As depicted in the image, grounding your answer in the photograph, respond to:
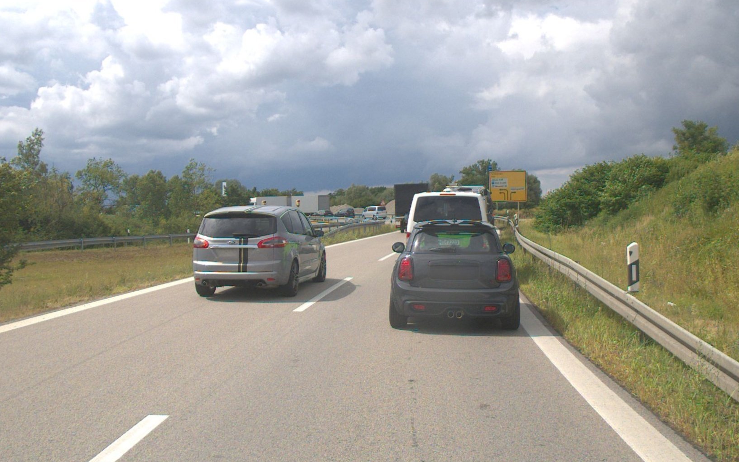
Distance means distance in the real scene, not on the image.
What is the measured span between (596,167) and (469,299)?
51805 mm

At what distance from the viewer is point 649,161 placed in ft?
160

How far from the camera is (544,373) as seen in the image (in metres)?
7.02

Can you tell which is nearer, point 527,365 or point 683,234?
point 527,365

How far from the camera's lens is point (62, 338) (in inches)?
356

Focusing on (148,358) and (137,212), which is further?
(137,212)

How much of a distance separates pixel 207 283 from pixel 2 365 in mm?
4956

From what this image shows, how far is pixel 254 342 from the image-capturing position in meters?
8.71

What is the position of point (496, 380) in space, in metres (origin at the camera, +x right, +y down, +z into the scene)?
(1.18, 1.32, 6.85)

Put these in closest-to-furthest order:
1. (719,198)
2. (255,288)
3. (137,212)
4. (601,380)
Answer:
1. (601,380)
2. (255,288)
3. (719,198)
4. (137,212)

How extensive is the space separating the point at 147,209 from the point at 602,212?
4843cm

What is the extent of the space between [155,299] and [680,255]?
1488cm

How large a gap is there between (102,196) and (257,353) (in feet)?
220

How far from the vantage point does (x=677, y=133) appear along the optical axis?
211 ft

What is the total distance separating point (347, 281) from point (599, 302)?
21.3ft

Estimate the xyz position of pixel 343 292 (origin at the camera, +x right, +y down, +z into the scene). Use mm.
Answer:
(-508, 1133, 14219)

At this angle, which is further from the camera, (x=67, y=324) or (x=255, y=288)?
(x=255, y=288)

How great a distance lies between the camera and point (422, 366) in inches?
293

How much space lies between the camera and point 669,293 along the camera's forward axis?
1299cm

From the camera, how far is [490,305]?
9.28 meters

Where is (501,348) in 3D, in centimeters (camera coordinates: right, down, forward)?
(152, 128, 844)

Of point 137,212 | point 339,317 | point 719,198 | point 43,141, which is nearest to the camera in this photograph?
point 339,317

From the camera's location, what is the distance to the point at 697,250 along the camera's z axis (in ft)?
66.3
